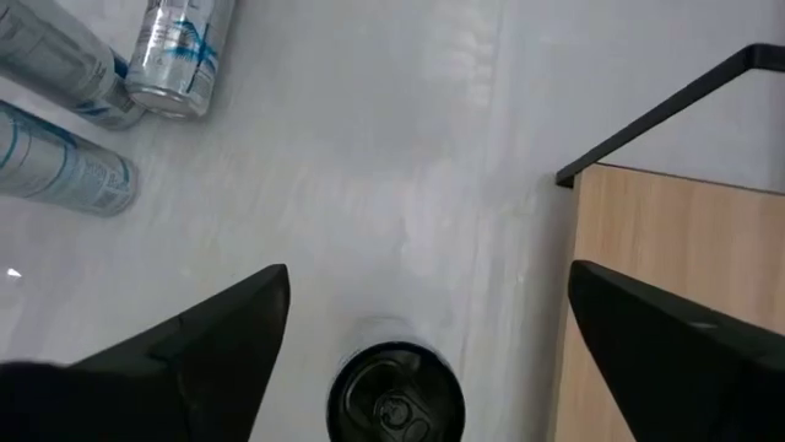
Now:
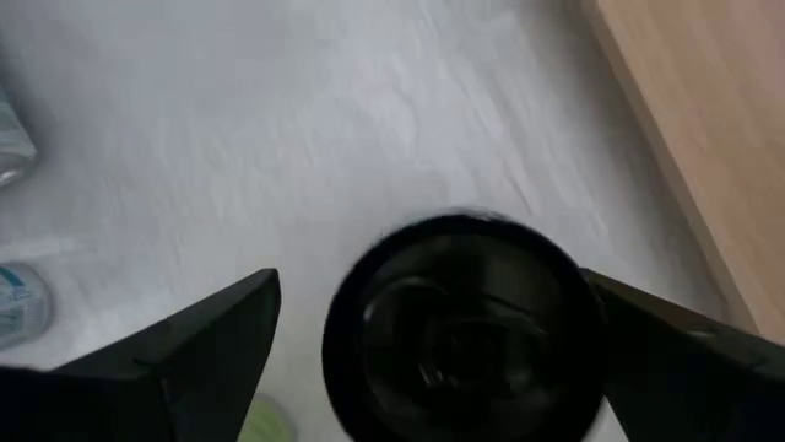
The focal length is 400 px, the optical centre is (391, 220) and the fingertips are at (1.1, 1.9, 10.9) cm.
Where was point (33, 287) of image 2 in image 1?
[131, 186]
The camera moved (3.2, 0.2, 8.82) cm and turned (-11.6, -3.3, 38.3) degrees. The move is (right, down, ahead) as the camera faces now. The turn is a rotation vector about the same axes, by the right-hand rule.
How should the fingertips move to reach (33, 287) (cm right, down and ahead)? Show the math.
Same point in image 1: (131, 186)
Lens distortion: small
Corrected for the turn = (131, 186) rotated by (11.6, 3.3, -38.3) degrees = (170, 269)
Disparity in x = 170 - 33 = 137 px
Pixels from centre = 170 - 391 = -221 px
Depth = (focal length × move right - pixels from centre × move ahead) / disparity = (400 × 3.2 - (-221) × 8.82) / 137 = (1280 - (-1949.22)) / 137 = 3229.22 / 137 = 23.6 cm
Right of the camera ≈ -21.4 cm
Down from the camera ≈ 4.0 cm
From the fingertips = (right, down, depth) - fingertips = (-21.4, 4.0, 23.6) - (1.1, 1.9, 10.9) = (-22.5, 2.1, 12.7) cm
Would closing now pinch that exact spot? no
